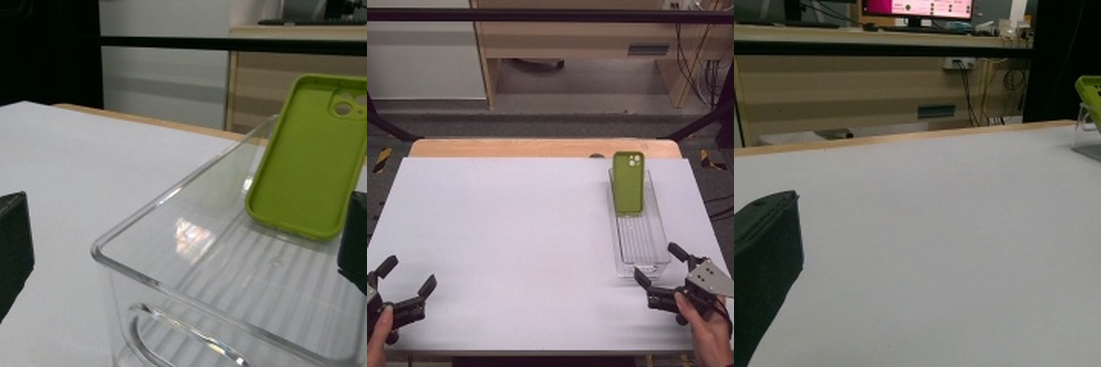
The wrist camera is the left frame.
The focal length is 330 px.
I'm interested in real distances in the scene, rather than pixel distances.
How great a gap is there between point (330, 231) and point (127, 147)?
27.8 cm

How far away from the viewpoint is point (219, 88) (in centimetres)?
155.4

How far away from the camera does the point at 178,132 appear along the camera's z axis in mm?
508

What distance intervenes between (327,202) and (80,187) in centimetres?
23.0

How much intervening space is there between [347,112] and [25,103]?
61.7 centimetres

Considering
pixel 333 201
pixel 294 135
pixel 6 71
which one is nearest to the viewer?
pixel 333 201

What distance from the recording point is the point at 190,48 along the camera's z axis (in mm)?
1216

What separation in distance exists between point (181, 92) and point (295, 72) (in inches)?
21.18

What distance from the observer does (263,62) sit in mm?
1425

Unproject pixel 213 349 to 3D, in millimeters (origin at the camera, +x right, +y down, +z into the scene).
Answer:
(10, 57, 115)

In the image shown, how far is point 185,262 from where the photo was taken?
0.220 meters

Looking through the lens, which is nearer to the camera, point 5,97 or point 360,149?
point 360,149

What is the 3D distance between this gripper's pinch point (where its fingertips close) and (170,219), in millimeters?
74

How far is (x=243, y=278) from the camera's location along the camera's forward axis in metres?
0.222

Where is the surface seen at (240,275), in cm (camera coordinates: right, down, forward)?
(3.7, 6.1, 22.4)

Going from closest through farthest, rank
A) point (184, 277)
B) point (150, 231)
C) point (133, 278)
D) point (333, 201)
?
point (133, 278), point (150, 231), point (184, 277), point (333, 201)

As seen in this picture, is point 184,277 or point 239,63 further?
point 239,63

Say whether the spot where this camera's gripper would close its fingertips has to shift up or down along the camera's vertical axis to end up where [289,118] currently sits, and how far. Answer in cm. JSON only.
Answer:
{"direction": "up", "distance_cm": 6.6}

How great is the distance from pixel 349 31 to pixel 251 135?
4.022 feet

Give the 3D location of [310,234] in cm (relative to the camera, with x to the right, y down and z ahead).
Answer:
(9.6, 3.9, 26.0)

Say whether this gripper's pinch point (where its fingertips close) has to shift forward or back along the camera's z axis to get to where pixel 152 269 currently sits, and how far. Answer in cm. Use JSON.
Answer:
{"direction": "forward", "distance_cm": 7.0}

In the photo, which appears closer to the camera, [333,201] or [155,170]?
[333,201]

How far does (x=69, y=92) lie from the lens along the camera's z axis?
61.82 inches

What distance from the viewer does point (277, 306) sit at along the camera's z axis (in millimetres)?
202

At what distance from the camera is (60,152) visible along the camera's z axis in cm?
42.7

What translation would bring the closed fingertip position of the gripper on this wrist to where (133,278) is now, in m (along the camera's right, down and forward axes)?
(-0.018, 0.029, 0.008)

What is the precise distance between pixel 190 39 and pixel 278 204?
3.538 ft
